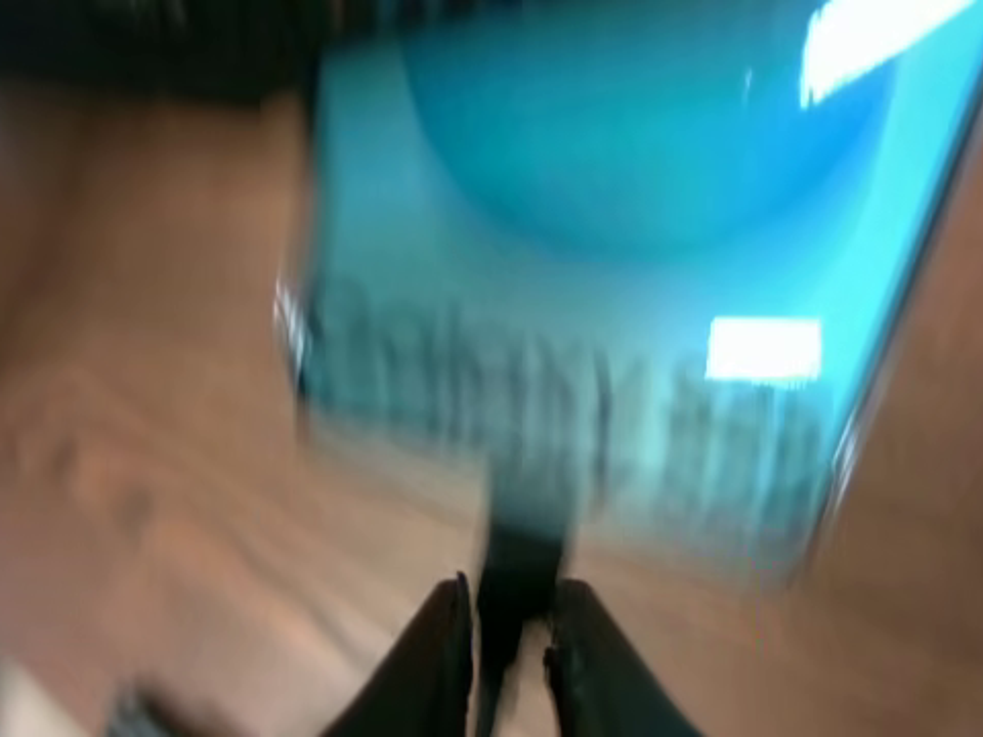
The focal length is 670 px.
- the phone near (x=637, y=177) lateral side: Right
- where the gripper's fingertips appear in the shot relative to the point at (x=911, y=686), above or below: Above
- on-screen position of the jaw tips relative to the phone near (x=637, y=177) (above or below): Below
